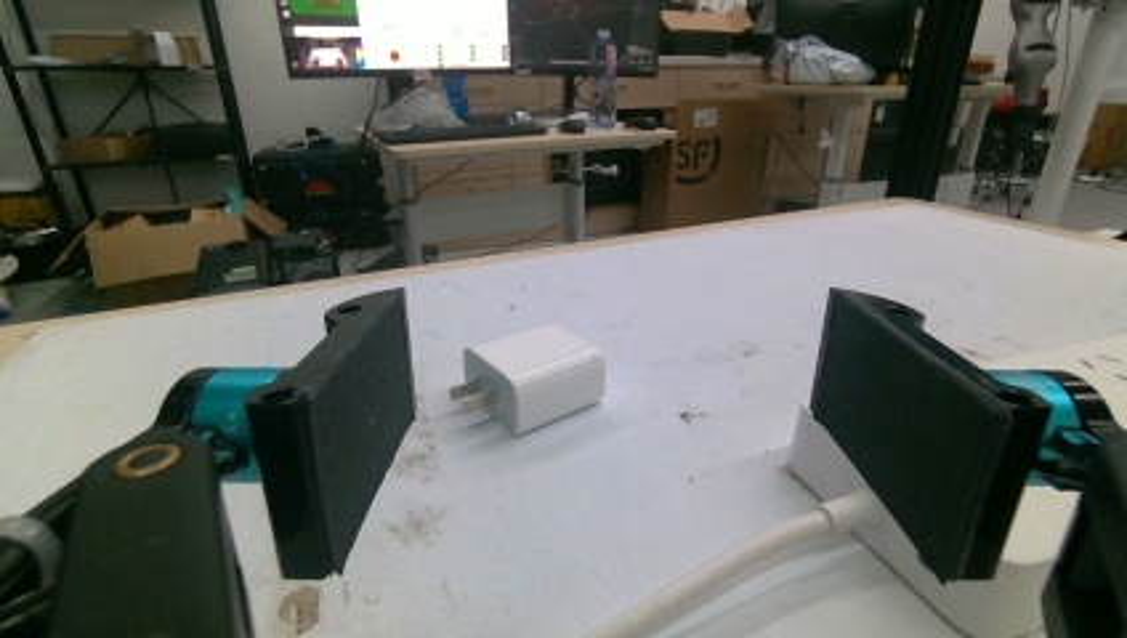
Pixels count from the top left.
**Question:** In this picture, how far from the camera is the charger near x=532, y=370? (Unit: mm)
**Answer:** 246 millimeters.

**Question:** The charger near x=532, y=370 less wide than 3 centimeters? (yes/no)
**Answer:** No.

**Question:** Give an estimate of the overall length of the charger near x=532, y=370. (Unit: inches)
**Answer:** 2.6 inches.

